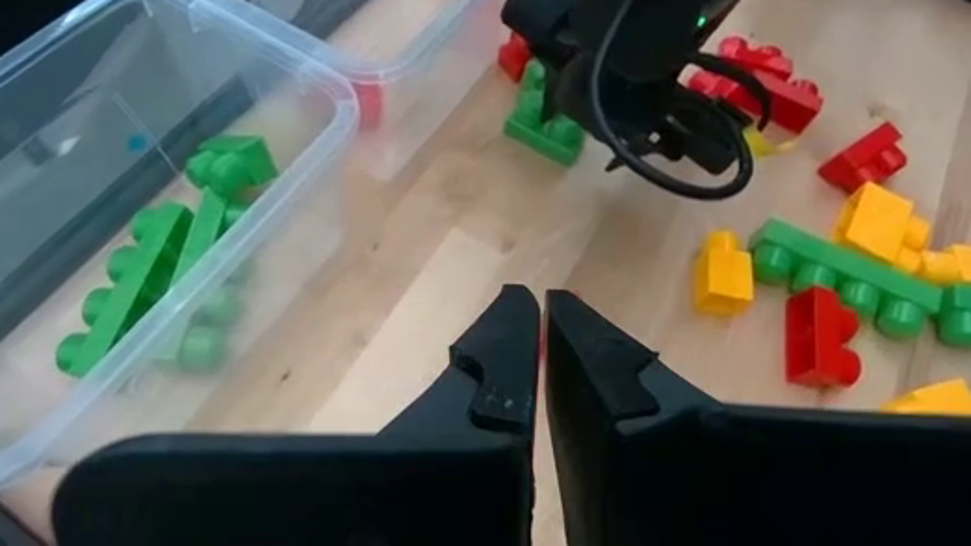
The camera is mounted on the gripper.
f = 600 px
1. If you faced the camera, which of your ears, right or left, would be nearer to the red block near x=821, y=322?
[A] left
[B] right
A
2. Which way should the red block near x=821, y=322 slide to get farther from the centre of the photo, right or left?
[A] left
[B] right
B
